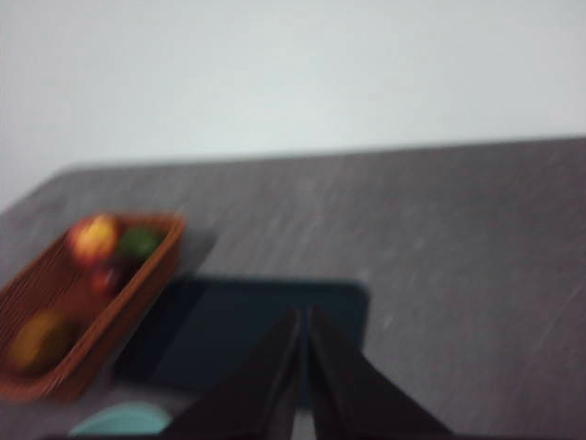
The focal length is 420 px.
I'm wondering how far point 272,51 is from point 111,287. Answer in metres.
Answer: 0.456 m.
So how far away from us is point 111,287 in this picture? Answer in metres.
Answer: 0.515 m.
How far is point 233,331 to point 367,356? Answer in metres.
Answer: 0.154 m.
